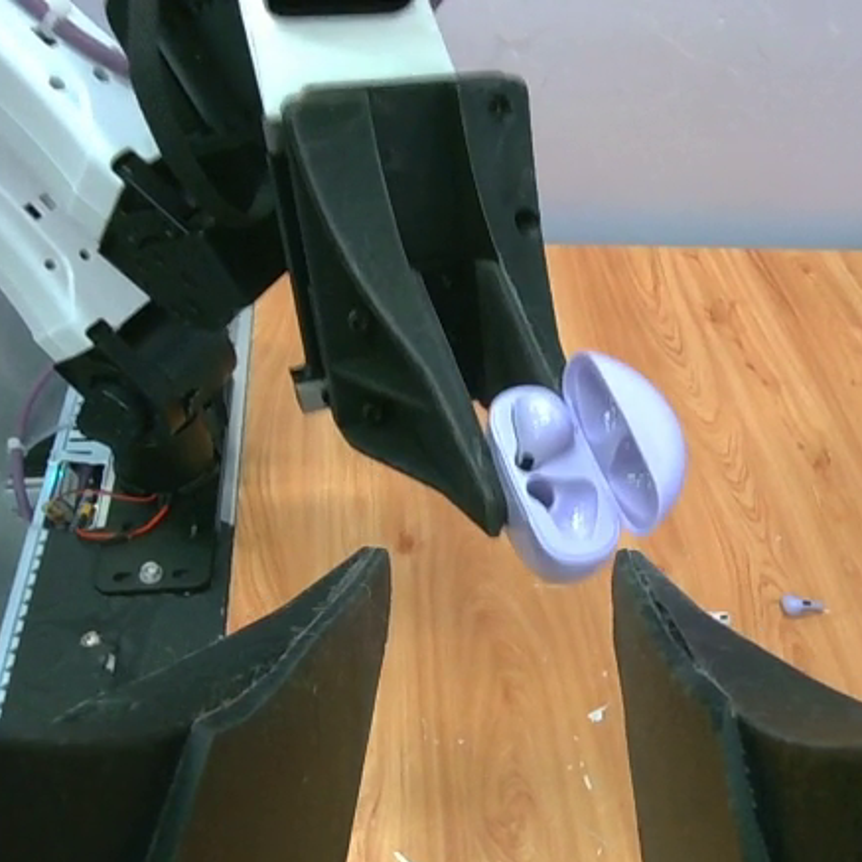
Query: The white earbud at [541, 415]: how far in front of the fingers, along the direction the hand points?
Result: 0.046 m
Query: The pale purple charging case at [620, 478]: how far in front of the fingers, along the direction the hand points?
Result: 0.031 m
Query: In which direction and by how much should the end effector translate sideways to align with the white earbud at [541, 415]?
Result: right 0.008 m
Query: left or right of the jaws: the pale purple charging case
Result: right
